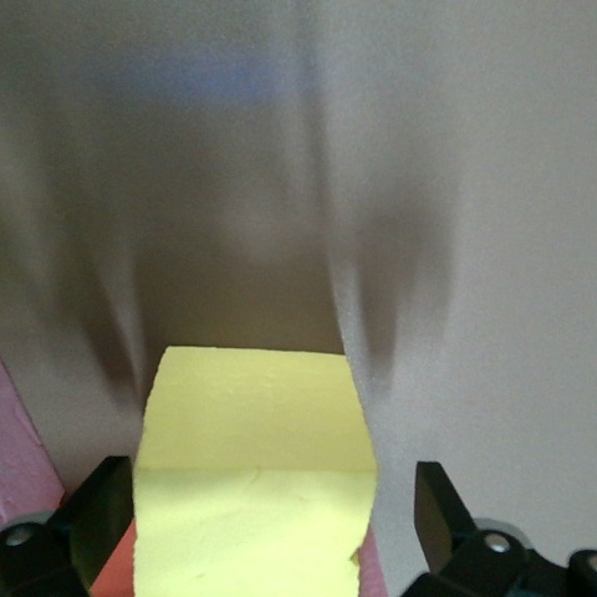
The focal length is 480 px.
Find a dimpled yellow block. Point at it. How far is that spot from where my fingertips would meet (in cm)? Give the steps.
Where the fingertips would meet: at (274, 486), depth ≈ 16.4 cm
Dimpled yellow block: at (258, 475), depth ≈ 11.5 cm
Ahead = object depth − fingertip depth = 11.5 − 16.4 = -4.9 cm
Right of the fingertips ≈ -0.1 cm
Down from the fingertips ≈ -2.1 cm
Straight-line distance = √(ahead² + right² + down²) = √((-4.9)² + (-0.1)² + (-2.1)²) = 5.3 cm
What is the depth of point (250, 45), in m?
0.130
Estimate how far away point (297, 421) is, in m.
0.132
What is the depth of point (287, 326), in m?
0.165
